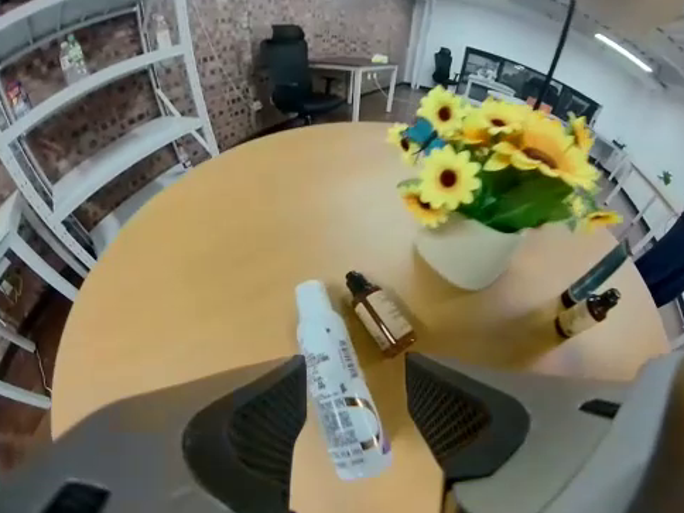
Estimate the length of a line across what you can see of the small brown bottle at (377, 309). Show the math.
Real span: about 2.8 cm
Endpoints: (362, 321), (391, 300)
Span in pixels = sqrt((391 - 362)^2 + (321 - 300)^2) = 36 px
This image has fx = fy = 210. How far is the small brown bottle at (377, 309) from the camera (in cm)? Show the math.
Distance = focal length * real span / span in pixels = 210 * 2.8 / 36 = 16.3 cm
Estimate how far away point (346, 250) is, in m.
0.238
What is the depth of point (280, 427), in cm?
6.8
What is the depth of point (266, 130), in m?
2.101
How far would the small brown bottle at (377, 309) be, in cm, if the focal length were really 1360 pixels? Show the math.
Distance = focal length * real span / span in pixels = 1360 * 2.8 / 36 = 105.8 cm
